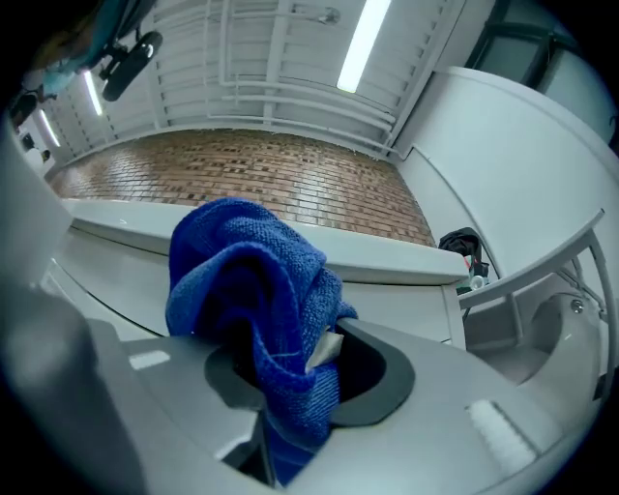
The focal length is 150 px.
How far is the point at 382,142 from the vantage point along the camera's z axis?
156.8cm

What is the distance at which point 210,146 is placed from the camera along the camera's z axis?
103.0cm

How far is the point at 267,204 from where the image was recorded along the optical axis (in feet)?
2.66

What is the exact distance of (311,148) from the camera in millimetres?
1295

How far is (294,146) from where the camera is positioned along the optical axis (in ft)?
4.09

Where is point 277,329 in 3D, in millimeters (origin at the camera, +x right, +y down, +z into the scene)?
(-16, 39, 62)

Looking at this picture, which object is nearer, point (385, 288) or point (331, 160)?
point (385, 288)

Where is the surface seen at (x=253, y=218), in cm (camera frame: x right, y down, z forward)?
(-3.2, -1.5, 7.7)

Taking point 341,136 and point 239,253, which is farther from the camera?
point 341,136

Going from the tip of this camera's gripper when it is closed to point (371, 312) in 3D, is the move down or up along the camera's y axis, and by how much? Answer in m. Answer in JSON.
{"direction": "down", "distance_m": 0.028}

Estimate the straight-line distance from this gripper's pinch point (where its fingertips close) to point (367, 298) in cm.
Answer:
9.9

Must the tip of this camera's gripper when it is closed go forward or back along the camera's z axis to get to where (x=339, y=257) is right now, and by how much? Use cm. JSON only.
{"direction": "forward", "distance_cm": 3.5}

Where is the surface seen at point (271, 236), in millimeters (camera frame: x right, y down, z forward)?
(-21, -5, 73)

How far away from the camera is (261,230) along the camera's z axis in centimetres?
7.2

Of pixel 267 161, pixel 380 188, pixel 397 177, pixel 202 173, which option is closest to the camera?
pixel 202 173

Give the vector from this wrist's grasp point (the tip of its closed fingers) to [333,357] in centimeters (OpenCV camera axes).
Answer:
(1.9, 1.3, -3.3)

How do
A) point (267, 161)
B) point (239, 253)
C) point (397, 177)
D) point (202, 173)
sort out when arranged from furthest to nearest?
1. point (397, 177)
2. point (267, 161)
3. point (202, 173)
4. point (239, 253)

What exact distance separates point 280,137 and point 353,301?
5.537ft

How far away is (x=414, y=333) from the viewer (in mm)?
155

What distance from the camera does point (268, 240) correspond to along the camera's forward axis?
0.232ft

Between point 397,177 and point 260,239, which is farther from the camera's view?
point 397,177

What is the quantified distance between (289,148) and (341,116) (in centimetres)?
89.2

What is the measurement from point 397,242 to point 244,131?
6.131 feet

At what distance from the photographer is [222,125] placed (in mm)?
1266

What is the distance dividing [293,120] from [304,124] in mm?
192

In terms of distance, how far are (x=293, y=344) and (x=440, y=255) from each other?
25.2cm

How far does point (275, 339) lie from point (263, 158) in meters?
1.29
